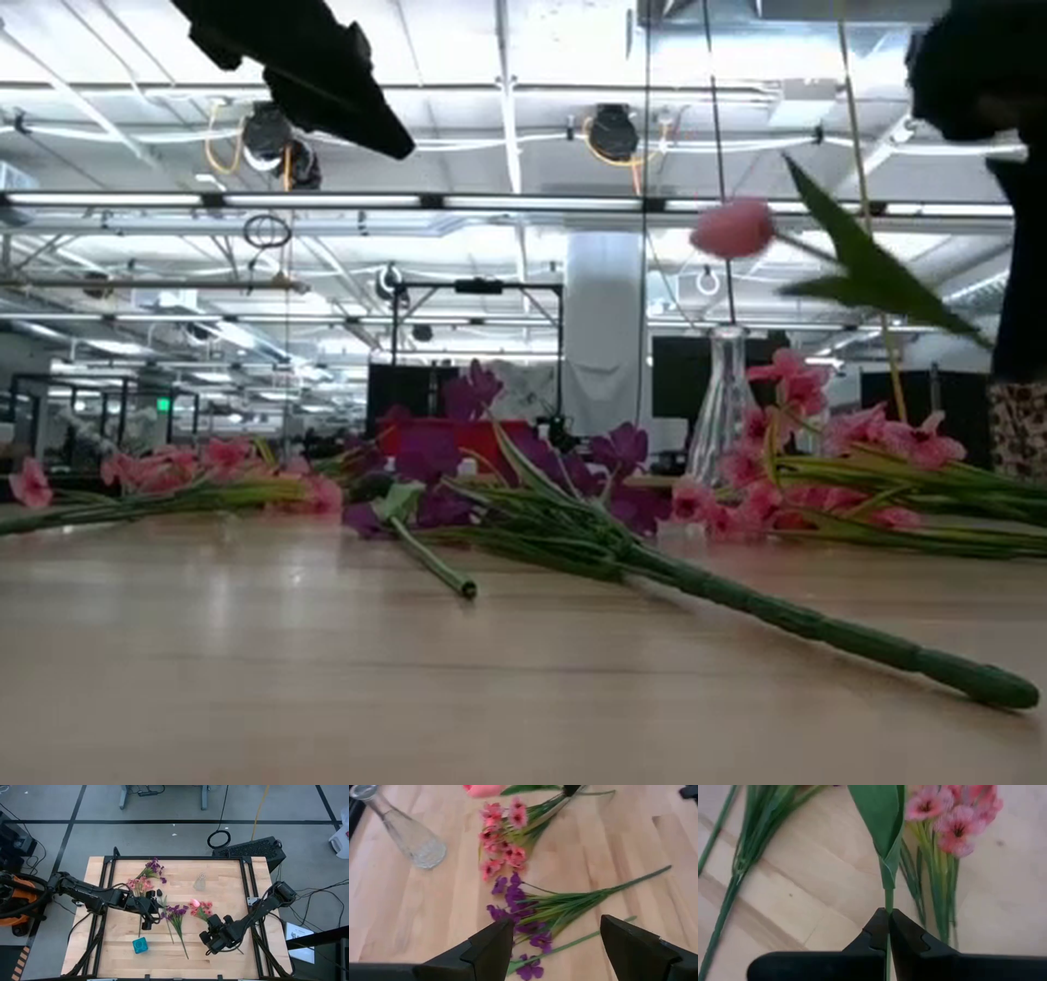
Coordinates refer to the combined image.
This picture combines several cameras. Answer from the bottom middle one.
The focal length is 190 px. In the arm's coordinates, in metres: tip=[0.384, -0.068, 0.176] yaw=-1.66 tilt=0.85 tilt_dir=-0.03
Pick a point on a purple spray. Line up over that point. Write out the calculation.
Purple spray: pixel (527, 911)
Where the gripper would land: (556, 969)
Offset right in the image ≈ -0.040 m
Offset up in the image ≈ 0.076 m
Image right, in the arm's axes = (cos(yaw), sin(yaw)) = (cos(-1.66), sin(-1.66)) = (-0.089, -0.996)
Image up, in the arm's axes = (-sin(yaw), cos(yaw)) = (0.996, -0.089)
Move = offset right · image right + offset up · image up = -0.040 · (-0.089, -0.996) + 0.076 · (0.996, -0.089) = (0.079, 0.033) m
Goal = tip + move = (0.384, -0.068) + (0.079, 0.033) = (0.463, -0.035) m
Distance to move = √(0.079² + 0.033²) = 0.086 m
Already lined up (within 0.02 m)? 0.086 ≥ 0.02, so no
